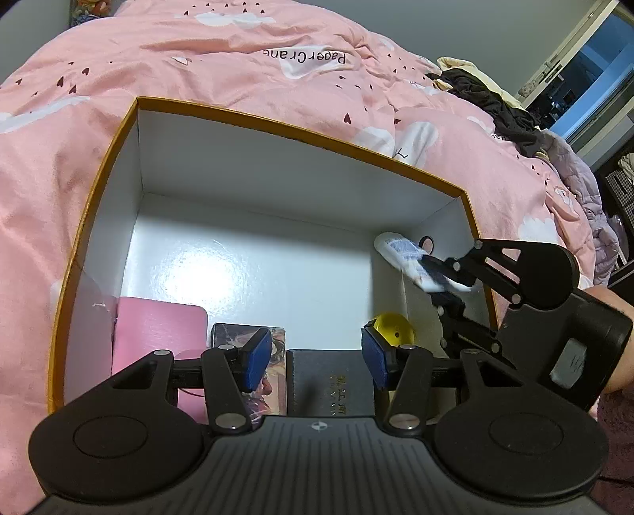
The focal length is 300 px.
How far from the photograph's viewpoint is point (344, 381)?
0.754 ft

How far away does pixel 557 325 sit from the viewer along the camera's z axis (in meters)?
0.137

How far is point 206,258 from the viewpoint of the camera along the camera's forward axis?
250 millimetres

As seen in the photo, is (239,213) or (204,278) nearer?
(204,278)

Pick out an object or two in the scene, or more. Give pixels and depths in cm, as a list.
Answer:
- pink case (158, 337): 19.1 cm
- white floor (245, 269): 26.3 cm
- white tube (407, 261): 27.8 cm
- black box (333, 384): 22.5 cm
- orange-rimmed box (277, 126): 18.7 cm

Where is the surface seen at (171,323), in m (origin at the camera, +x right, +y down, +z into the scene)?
(-0.110, 0.044, 0.199)

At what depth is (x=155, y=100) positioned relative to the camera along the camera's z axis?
150 millimetres

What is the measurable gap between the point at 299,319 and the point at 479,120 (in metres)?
0.734

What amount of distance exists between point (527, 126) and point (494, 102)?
0.126m

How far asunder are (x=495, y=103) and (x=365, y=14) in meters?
1.224

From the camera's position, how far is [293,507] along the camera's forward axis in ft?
0.122

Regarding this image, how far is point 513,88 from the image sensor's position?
1460 mm

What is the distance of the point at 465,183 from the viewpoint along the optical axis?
316 millimetres

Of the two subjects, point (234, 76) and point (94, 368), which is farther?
point (234, 76)

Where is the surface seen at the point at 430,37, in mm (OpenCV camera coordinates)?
(704, -1429, 1357)

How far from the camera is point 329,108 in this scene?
1.108 feet

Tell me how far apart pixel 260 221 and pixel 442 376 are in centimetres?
23.4

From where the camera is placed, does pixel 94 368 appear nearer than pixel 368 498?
No
